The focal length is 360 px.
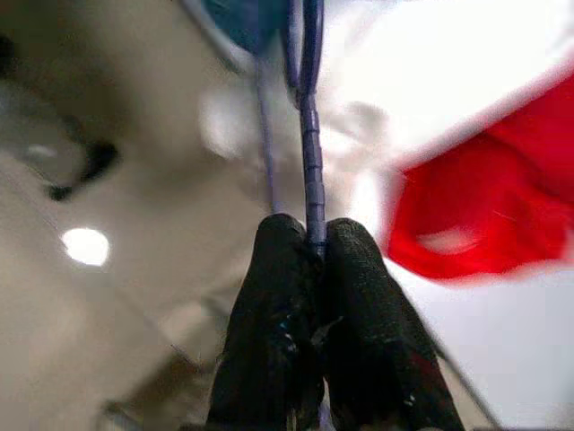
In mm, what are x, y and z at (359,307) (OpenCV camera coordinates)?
(13, 17, 62)

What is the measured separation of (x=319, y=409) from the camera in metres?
0.066

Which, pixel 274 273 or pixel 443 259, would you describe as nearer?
pixel 274 273

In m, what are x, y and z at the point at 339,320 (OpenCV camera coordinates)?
(0.010, 0.019, 0.064)

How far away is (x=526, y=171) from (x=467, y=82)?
104 mm

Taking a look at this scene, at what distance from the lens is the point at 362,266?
0.231ft

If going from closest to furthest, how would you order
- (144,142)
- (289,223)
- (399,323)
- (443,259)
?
(399,323)
(289,223)
(443,259)
(144,142)

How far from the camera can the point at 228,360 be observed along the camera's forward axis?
61mm

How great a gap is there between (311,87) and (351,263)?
0.054m

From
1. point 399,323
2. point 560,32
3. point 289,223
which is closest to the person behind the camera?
point 399,323

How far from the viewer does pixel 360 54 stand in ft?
0.778

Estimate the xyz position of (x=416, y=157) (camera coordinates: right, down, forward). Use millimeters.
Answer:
(109, -45, 297)

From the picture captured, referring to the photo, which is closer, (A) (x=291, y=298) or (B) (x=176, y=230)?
(A) (x=291, y=298)

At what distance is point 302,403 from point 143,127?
32.70 inches

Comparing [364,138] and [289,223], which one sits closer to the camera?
[289,223]

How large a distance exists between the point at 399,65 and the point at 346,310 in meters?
0.229

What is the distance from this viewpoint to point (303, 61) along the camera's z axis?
0.321 feet

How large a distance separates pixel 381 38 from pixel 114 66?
733 mm

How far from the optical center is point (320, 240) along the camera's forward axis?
82mm

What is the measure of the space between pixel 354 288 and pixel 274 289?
0.048 feet

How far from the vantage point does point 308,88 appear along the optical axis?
0.330ft

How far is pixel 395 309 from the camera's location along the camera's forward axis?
6.2 centimetres

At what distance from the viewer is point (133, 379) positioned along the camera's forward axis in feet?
2.914
